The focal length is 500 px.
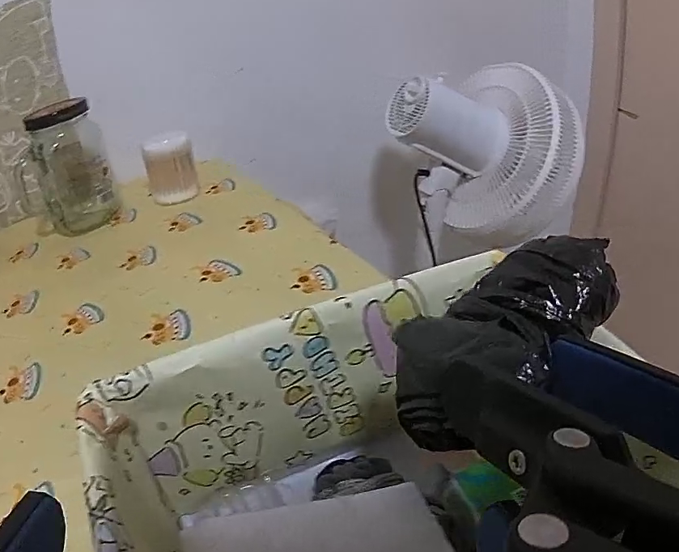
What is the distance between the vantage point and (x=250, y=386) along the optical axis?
0.601 ft

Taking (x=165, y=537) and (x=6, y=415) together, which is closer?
(x=165, y=537)

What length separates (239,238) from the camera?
17.71 inches

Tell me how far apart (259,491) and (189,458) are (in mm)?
37

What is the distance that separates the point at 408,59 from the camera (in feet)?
2.498

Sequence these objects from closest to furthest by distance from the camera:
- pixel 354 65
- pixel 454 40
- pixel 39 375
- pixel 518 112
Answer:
1. pixel 39 375
2. pixel 518 112
3. pixel 354 65
4. pixel 454 40

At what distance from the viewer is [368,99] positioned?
0.758m

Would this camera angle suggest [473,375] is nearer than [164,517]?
Yes

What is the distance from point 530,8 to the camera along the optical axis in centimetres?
84.6

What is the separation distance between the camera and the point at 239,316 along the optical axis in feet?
1.145

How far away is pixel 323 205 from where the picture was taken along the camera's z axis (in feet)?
2.631

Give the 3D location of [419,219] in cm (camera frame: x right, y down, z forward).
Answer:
(11.9, -8.4, 73.0)

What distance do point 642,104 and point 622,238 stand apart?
32.2 cm

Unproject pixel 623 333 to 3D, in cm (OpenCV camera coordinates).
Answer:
(73.4, 11.7, 112.6)

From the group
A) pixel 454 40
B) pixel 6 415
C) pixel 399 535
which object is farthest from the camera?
pixel 454 40

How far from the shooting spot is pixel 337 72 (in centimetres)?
70.8

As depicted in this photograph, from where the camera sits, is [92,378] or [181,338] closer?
[92,378]

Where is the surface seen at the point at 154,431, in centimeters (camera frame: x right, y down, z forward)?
(-6.9, 5.8, 17.1)

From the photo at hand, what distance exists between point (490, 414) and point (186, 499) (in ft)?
0.492

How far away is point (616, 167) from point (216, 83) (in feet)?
2.908

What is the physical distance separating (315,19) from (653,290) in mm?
918

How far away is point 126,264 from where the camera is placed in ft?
1.384

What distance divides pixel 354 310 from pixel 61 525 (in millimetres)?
134
